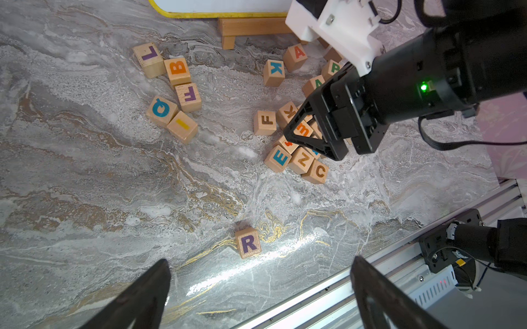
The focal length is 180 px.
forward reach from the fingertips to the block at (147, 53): 0.230 m
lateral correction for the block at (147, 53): Left
